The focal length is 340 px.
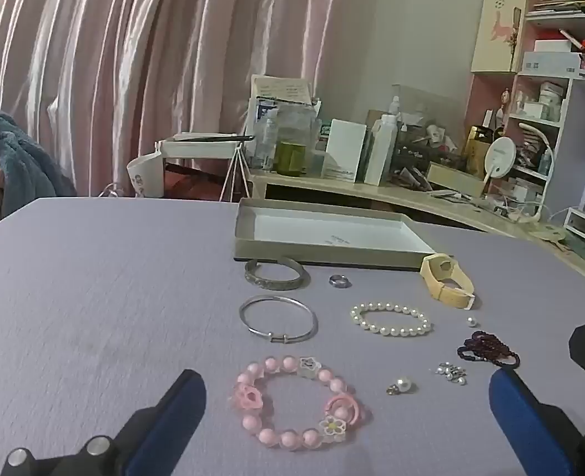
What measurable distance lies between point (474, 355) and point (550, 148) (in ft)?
3.488

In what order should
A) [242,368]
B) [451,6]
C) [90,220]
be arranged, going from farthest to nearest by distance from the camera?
[451,6]
[90,220]
[242,368]

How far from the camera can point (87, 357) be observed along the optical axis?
0.223m

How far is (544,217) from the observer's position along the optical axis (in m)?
0.935

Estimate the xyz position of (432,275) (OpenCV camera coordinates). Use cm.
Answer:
(16.8, 4.4, 38.3)

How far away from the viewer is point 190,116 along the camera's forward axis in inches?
46.09

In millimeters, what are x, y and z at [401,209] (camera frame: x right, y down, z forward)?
(330, -93, 1005)

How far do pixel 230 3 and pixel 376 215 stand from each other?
100.2 cm

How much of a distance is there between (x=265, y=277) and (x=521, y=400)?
0.322 metres

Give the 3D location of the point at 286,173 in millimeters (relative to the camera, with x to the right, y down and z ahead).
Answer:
(-20, -189, 992)

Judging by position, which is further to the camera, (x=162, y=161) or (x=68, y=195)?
(x=68, y=195)

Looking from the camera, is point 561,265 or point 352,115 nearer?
point 561,265

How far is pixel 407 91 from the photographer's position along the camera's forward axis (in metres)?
1.275

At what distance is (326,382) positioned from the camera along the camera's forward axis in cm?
23.3

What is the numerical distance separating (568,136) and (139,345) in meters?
1.290

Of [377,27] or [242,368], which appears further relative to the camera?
[377,27]

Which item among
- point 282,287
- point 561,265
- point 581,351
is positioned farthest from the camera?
point 561,265

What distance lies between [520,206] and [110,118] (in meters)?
1.534

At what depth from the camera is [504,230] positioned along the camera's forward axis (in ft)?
2.796

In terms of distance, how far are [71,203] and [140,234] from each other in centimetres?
25.2

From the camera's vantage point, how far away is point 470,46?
1250 millimetres

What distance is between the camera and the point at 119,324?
0.883ft

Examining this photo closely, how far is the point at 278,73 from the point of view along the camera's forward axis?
1.219m
